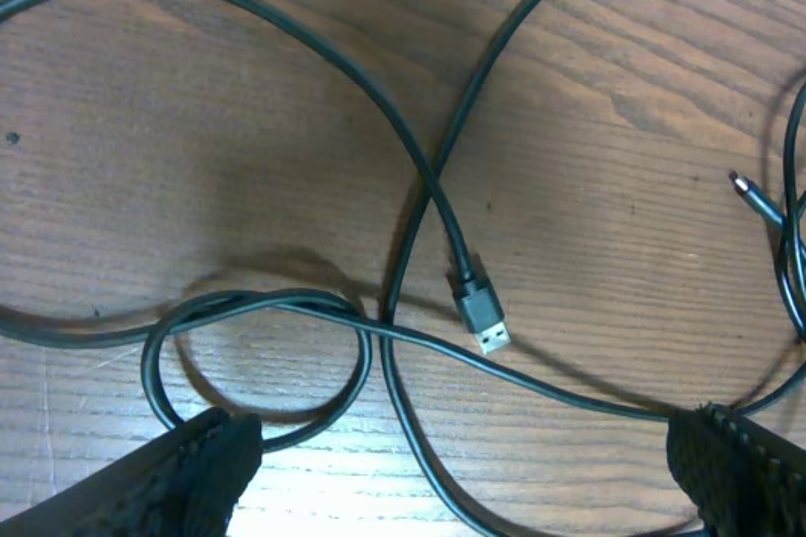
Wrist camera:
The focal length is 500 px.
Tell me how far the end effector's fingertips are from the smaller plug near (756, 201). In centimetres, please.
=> around 21.0 centimeters
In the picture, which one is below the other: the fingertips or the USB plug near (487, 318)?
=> the fingertips
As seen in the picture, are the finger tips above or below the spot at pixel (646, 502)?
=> above
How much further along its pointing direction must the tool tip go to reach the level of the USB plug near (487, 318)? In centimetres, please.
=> around 9.1 centimeters
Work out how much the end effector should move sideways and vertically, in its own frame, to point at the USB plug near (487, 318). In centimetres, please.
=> 0.9 centimeters right, then 3.1 centimeters down
